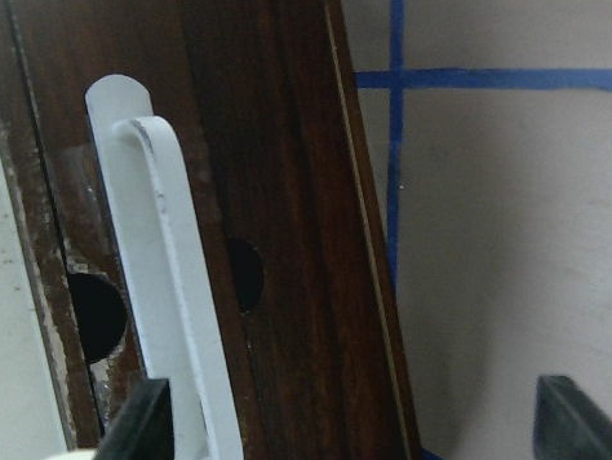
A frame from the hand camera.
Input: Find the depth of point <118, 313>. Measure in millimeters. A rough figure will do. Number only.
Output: 264
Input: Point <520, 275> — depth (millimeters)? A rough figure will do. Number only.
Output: 316
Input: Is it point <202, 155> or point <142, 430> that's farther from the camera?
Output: point <202, 155>
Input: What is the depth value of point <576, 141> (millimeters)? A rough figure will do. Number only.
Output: 281
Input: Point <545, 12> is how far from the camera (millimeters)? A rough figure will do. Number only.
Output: 280
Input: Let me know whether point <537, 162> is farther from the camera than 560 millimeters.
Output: Nope
